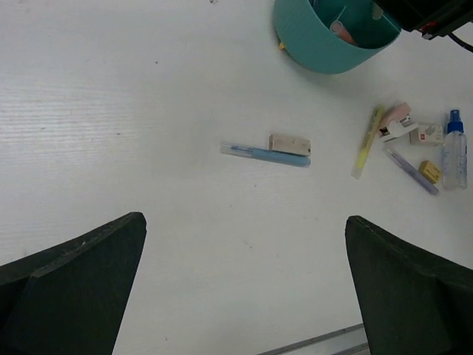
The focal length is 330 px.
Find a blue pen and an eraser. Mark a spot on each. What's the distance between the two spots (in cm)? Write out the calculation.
Blue pen: at (267, 154), depth ~ 40.3 cm
Eraser: at (289, 143), depth ~ 41.5 cm
Gap in the image plane ~ 3.3 cm
Depth gap = 41.5 - 40.3 = 1.2 cm
Total distance = sqrt(gap in the image plane**2 + depth gap**2) = sqrt(3.3**2 + 1.2**2) = 3.5 cm
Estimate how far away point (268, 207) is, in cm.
40.5
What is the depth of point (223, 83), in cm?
40.4
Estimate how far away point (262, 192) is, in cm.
40.5
